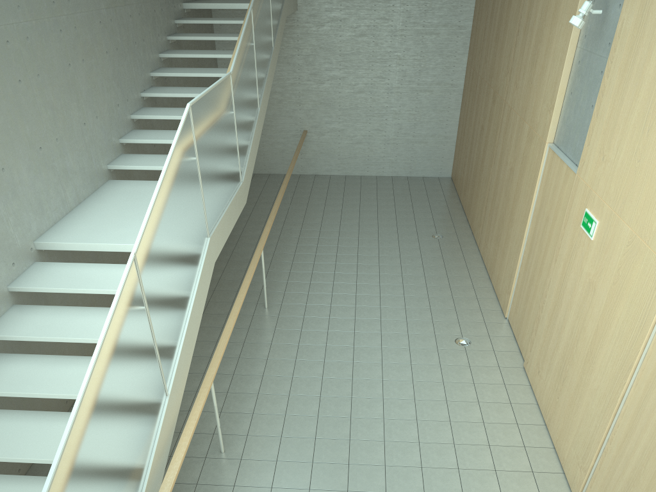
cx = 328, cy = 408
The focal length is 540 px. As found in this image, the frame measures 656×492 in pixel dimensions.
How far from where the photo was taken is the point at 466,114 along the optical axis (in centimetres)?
995

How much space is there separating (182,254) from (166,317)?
577mm

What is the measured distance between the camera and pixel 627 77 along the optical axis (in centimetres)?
389

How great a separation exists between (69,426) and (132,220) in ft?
10.8

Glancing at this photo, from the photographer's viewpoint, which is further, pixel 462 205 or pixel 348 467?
pixel 462 205

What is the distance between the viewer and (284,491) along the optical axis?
4601 mm

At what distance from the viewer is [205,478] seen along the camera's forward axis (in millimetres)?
4711

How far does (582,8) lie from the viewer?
172 inches

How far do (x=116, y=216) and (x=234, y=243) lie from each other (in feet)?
11.9

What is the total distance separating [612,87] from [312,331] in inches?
147

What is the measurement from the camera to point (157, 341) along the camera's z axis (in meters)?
3.56

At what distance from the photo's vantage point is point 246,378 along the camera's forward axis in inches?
231

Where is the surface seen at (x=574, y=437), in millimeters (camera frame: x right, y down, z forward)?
(2069, 242, 4559)

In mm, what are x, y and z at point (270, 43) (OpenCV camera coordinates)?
(-770, -4856, 7228)

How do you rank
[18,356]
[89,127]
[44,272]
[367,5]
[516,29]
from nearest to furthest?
1. [18,356]
2. [44,272]
3. [89,127]
4. [516,29]
5. [367,5]

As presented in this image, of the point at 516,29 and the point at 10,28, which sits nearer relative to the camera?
the point at 10,28

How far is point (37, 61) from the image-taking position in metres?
4.69

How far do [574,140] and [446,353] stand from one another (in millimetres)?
2390

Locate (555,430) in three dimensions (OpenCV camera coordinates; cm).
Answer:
(209, 20, 501)

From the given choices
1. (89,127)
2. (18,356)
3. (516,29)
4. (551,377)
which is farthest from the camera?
(516,29)

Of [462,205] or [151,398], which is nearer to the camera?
[151,398]

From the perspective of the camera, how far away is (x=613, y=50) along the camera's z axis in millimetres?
4125

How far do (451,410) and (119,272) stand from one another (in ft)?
10.9
